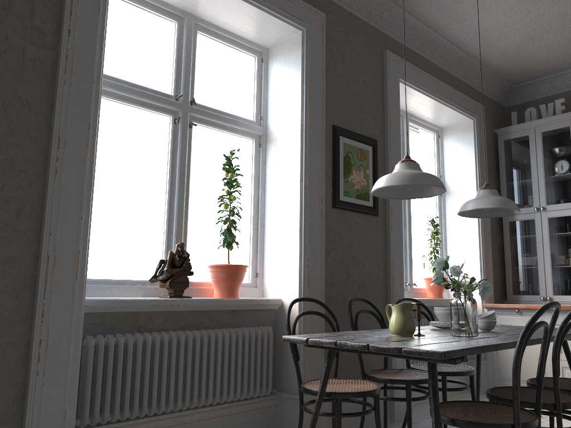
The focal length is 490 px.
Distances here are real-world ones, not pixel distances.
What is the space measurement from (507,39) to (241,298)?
350 centimetres

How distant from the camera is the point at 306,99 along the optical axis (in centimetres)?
341

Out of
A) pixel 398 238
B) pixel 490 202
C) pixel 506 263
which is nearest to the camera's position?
pixel 490 202

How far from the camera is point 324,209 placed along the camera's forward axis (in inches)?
134

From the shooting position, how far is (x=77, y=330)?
7.21 feet

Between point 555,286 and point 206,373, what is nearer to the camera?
point 206,373

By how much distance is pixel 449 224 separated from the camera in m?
5.27

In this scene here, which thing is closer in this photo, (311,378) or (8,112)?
(8,112)

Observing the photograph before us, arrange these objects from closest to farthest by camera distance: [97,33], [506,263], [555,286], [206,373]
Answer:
1. [97,33]
2. [206,373]
3. [555,286]
4. [506,263]

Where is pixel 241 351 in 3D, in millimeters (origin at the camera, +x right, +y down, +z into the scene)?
(-393, 827, 2960)

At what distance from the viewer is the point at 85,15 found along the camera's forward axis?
2371 mm

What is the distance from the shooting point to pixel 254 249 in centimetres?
348

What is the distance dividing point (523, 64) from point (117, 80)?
410 cm

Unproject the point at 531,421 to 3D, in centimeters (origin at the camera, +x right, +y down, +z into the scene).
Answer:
(89, 82, 195)

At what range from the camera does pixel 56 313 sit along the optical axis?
7.01ft

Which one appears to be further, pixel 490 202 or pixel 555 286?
pixel 555 286

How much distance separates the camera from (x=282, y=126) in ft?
11.5

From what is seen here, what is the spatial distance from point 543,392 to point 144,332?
83.9 inches

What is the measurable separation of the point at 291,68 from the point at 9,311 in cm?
234

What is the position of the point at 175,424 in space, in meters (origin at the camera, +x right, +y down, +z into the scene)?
(-0.72, 1.15, 2.70)

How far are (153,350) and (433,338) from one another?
145 centimetres

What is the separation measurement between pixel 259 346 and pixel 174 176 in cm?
118

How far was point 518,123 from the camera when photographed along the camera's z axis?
5730 mm
